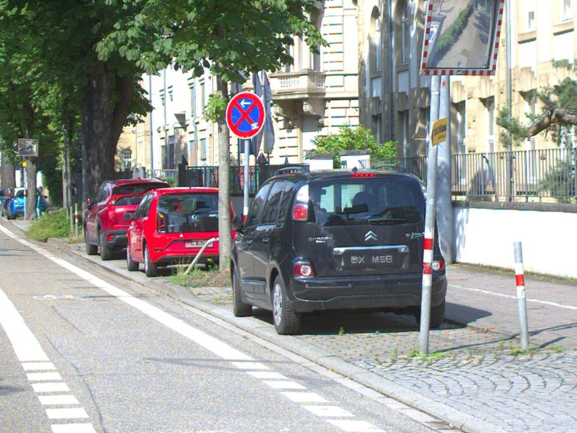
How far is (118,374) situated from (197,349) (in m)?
2.37

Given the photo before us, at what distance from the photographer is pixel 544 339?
16255mm

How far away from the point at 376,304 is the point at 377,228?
0.75m

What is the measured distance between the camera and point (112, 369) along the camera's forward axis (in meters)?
14.3

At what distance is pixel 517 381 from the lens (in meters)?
13.5

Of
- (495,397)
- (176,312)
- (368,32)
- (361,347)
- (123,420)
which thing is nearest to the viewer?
(123,420)

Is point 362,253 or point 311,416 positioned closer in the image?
point 311,416

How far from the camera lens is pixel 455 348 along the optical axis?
51.9ft

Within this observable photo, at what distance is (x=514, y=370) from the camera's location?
46.3 feet

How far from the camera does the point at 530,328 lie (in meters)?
17.4

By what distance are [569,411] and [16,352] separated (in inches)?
227

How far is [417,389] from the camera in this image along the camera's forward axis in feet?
43.4

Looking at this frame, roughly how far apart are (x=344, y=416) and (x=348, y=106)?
55385 millimetres

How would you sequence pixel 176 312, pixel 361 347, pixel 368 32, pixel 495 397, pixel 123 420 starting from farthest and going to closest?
pixel 368 32 > pixel 176 312 > pixel 361 347 > pixel 495 397 > pixel 123 420

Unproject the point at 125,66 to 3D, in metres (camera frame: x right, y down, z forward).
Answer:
(-3.64, -3.32, 37.69)

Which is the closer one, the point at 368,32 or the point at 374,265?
the point at 374,265

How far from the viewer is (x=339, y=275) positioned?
1659cm

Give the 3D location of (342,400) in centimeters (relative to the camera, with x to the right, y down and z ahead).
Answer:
(40, 137, 1264)

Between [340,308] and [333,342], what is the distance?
40 cm

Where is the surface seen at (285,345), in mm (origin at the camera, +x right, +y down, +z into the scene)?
(-26, 1287, 16905)

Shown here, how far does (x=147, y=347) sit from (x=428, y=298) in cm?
282

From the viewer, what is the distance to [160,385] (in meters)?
13.1
